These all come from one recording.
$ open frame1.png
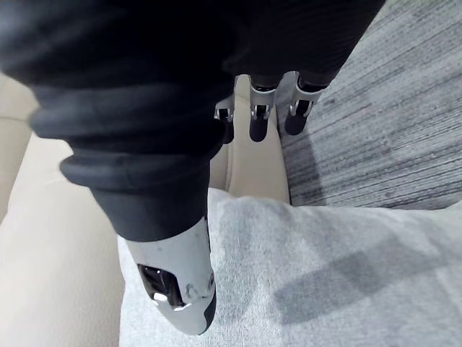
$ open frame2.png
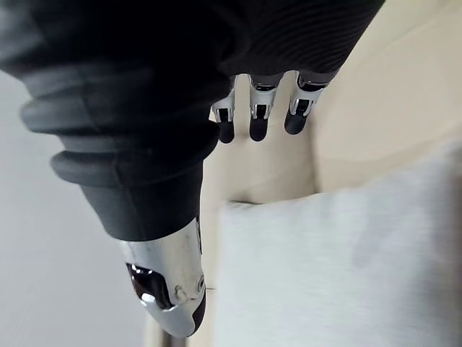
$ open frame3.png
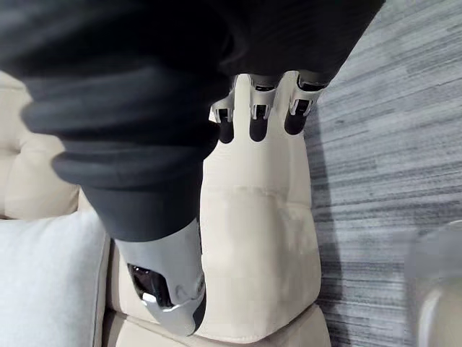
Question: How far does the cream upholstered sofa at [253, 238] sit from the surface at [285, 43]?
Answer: 319 millimeters

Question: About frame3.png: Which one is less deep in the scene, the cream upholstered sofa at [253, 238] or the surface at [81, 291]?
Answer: the cream upholstered sofa at [253, 238]

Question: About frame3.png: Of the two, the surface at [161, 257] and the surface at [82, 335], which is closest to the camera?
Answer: the surface at [161, 257]

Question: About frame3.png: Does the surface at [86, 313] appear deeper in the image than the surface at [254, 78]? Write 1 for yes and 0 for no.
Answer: 1

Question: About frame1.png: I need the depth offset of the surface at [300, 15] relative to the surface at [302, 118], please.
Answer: -102 millimeters

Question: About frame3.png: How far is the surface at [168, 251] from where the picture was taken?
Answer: 67 millimeters

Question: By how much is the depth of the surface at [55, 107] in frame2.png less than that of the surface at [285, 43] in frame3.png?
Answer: 21 millimeters

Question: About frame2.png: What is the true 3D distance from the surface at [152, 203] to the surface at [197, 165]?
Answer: 18 millimeters

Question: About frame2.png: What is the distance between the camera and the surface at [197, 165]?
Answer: 66 millimeters

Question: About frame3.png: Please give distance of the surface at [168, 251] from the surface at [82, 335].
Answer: 505 millimeters

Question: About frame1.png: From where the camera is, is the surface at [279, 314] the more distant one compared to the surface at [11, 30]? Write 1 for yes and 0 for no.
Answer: 1

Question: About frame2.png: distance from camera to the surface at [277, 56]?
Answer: 76 millimeters

